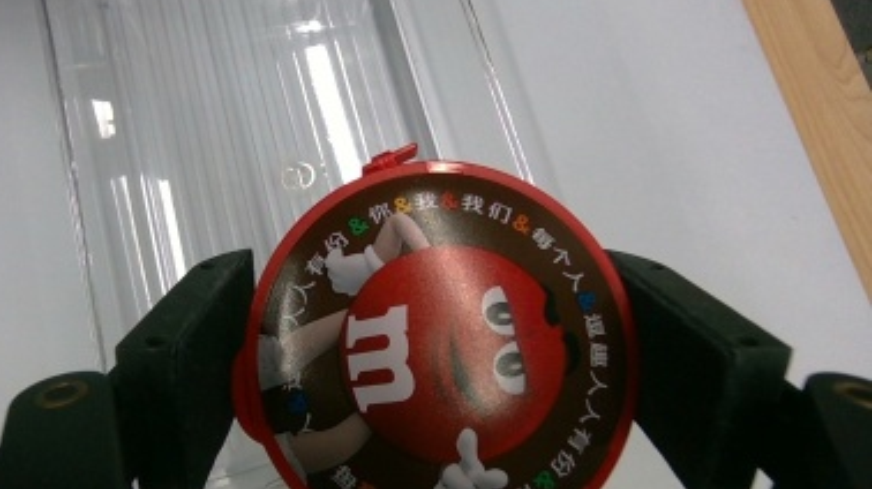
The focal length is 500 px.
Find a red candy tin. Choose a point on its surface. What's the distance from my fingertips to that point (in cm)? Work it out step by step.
Where the fingertips would meet: at (421, 277), depth ~ 11.2 cm
Red candy tin: at (437, 347), depth ~ 8.0 cm
Ahead = object depth - fingertip depth = 8.0 - 11.2 = -3.2 cm
Right of the fingertips ~ 0.0 cm
Down from the fingertips ~ 0.9 cm
Distance = sqrt(ahead**2 + right**2 + down**2) = sqrt((-3.2)**2 + 0.0**2 + 0.9**2) = 3.3 cm
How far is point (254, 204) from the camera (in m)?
0.24
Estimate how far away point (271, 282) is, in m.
0.08
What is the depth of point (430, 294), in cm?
8.1
